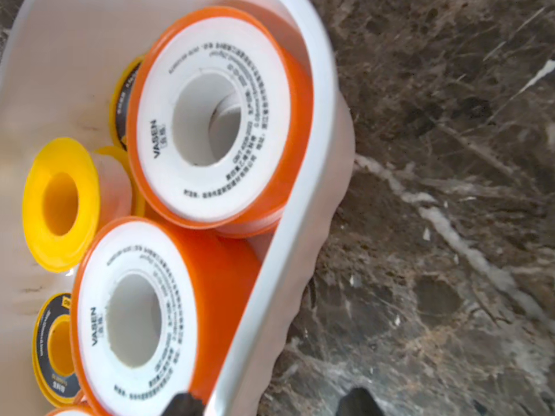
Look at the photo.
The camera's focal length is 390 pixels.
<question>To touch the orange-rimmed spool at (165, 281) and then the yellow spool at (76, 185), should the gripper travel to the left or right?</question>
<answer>left</answer>
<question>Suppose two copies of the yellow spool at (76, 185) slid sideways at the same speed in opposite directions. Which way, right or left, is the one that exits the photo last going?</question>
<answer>right</answer>
